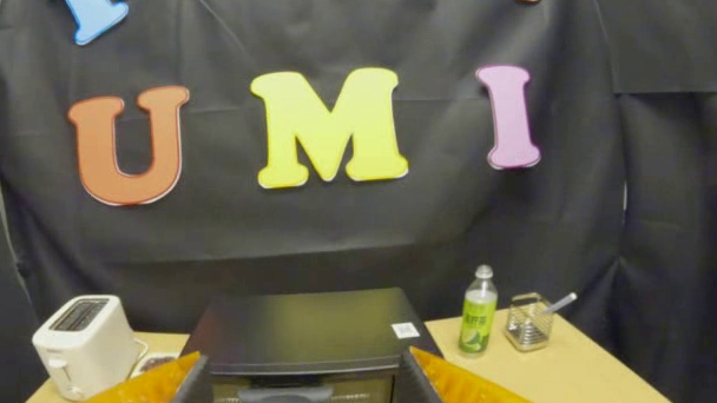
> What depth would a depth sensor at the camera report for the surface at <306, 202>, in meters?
0.861m
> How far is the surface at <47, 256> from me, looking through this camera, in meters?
0.717m
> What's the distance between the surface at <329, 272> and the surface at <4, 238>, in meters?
0.858m
